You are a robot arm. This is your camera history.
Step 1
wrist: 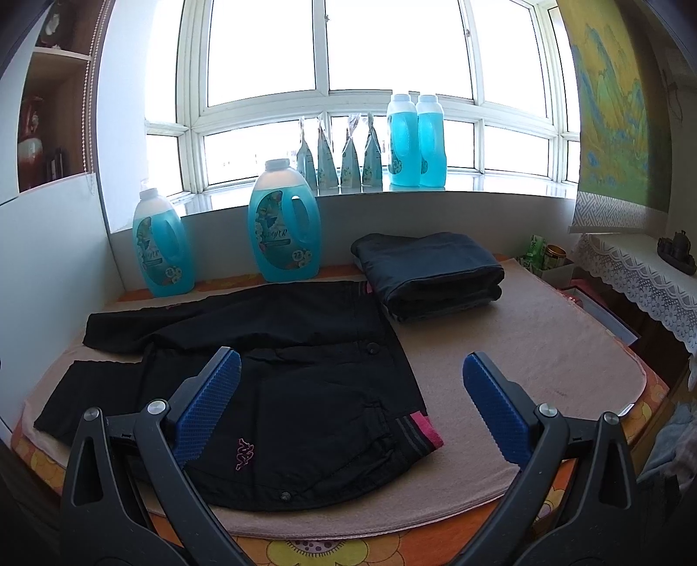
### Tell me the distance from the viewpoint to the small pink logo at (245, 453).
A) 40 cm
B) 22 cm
B

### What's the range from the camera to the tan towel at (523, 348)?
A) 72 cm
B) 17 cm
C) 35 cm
C

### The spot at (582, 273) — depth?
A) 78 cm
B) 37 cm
A

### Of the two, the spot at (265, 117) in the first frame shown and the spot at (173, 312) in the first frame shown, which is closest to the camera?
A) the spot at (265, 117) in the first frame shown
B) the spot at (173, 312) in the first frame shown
B

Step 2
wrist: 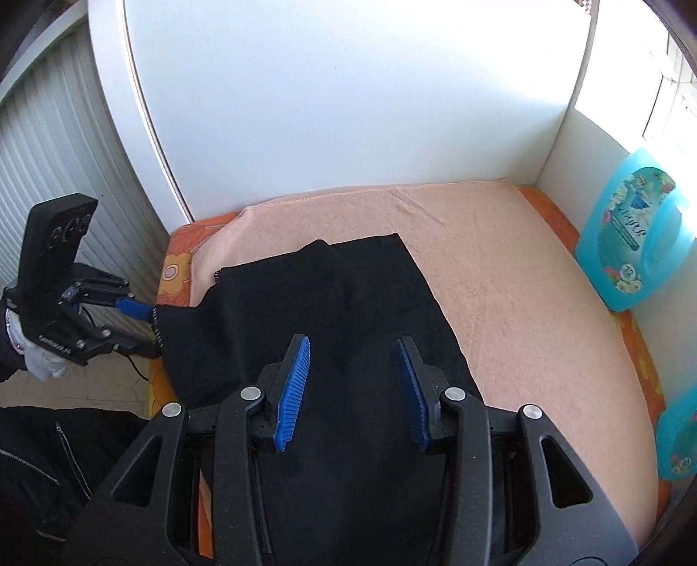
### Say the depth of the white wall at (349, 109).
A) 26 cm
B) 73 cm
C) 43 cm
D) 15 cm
A

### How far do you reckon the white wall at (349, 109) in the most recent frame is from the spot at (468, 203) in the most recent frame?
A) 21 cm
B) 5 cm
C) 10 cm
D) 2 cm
A

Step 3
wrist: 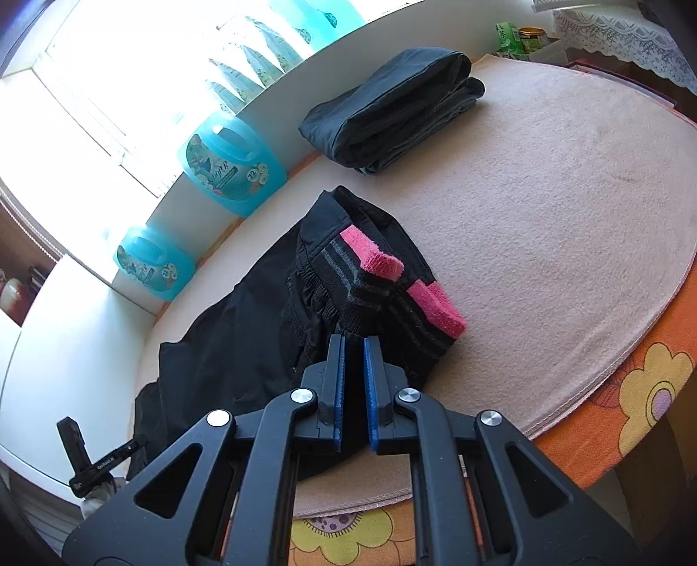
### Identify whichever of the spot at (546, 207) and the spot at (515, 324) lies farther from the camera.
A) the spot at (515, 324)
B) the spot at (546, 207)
B

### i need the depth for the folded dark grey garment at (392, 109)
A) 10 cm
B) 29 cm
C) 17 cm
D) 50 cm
B

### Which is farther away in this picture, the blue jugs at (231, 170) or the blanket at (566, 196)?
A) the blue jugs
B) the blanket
A

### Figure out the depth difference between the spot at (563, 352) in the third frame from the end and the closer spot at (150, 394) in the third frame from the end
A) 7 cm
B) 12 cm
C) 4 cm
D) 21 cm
C

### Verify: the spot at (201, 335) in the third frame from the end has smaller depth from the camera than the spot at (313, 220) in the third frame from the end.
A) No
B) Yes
B

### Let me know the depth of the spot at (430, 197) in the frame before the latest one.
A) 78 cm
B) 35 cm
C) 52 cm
B

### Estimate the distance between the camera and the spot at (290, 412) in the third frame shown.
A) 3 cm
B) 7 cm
B

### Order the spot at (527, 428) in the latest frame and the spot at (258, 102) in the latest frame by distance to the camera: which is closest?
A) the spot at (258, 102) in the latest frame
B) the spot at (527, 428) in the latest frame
B

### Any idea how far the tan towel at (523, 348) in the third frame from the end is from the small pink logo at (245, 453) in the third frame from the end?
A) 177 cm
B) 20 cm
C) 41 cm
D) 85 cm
C

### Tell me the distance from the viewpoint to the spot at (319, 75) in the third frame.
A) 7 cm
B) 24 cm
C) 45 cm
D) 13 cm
C

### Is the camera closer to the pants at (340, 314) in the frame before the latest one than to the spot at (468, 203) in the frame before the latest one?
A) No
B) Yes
B

